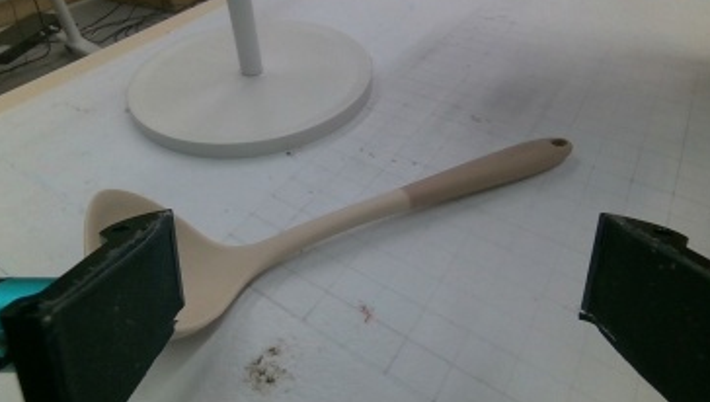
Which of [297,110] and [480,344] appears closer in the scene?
[480,344]

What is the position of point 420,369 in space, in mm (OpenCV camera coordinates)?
(30, 77, 194)

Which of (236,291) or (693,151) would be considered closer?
(236,291)

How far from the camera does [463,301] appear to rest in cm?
21.9

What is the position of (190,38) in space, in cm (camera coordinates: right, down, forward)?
(-16.4, -16.1, 41.4)

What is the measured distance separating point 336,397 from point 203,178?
17.2 centimetres

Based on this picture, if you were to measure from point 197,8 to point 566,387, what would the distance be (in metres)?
0.525

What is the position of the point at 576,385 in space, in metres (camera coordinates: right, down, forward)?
(0.098, 0.082, 0.190)

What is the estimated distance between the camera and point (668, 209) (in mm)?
264

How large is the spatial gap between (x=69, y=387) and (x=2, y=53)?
226.7 centimetres

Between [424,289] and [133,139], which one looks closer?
[424,289]

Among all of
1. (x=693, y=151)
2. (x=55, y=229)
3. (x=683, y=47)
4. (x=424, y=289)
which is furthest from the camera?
(x=683, y=47)

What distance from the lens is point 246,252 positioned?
0.785ft

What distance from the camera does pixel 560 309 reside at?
0.711 feet

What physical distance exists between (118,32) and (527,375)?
222.5cm

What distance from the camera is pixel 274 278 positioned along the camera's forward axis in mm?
229

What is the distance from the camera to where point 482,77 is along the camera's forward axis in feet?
1.240

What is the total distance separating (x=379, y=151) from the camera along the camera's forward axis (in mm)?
306

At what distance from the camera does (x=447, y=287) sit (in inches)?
8.88

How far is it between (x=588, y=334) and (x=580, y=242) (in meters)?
0.059

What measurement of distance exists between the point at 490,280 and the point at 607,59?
289mm

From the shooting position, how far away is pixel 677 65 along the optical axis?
1.270 ft

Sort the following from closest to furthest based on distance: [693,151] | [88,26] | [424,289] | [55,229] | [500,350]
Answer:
[500,350] < [424,289] < [55,229] < [693,151] < [88,26]
